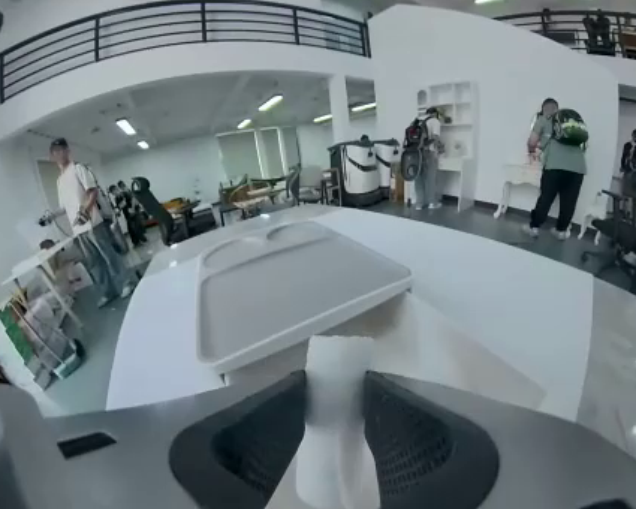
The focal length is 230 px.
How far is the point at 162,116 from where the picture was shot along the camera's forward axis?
420.2 cm

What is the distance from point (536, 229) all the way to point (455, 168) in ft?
4.669

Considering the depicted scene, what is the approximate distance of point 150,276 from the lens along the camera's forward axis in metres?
0.566

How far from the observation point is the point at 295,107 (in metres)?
5.542

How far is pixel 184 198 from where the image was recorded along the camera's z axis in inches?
251.40

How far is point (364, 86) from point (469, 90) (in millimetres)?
2530

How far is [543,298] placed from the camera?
25.3cm

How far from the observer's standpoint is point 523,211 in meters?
2.570

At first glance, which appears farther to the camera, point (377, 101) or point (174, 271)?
point (377, 101)

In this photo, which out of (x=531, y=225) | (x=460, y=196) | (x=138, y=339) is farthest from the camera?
(x=460, y=196)

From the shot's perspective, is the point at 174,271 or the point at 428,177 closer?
the point at 174,271

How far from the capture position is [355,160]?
3486 mm

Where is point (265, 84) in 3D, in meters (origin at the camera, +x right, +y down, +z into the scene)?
(-1.137, -3.516, 4.094)

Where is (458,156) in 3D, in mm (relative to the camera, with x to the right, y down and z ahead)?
(2135, -1547, 2971)

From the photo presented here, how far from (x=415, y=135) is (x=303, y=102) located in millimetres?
4090

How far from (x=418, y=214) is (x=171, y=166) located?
6.781m

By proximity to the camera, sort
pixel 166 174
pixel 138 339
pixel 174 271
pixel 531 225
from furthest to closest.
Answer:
pixel 166 174, pixel 531 225, pixel 174 271, pixel 138 339

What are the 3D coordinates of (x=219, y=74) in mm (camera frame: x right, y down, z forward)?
(-1499, -2661, 2765)

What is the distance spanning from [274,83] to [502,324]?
17.869 feet

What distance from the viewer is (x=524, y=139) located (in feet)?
7.249

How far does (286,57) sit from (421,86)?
2.262 meters

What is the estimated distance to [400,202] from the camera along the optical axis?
3.673 metres
